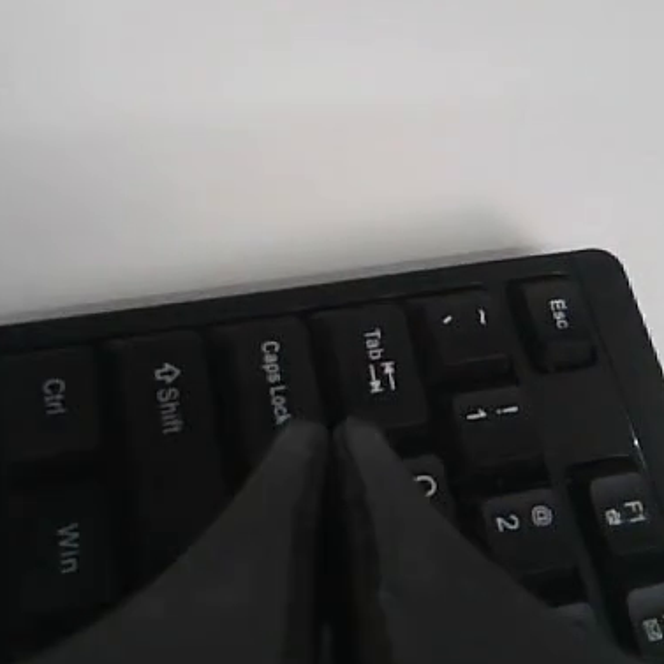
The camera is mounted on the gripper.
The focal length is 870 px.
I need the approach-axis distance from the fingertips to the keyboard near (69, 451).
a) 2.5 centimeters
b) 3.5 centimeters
a
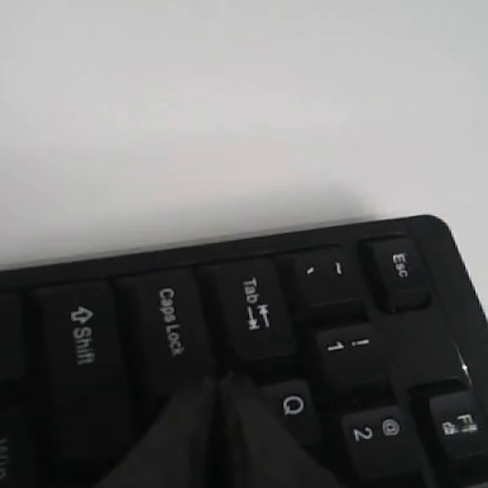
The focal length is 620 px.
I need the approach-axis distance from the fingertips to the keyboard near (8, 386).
0.9 centimeters
